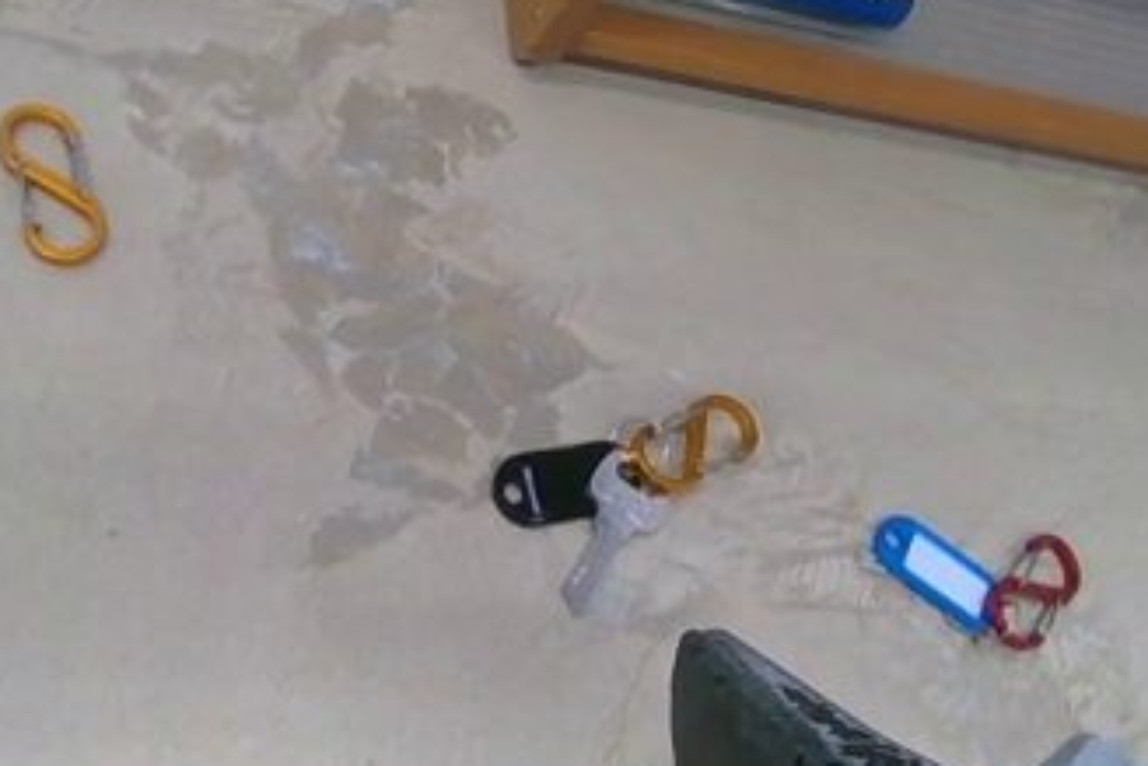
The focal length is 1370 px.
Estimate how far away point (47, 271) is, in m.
0.377
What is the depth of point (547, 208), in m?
0.444
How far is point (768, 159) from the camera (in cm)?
48.5
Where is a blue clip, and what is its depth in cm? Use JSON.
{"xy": [918, 554], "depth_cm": 43.2}
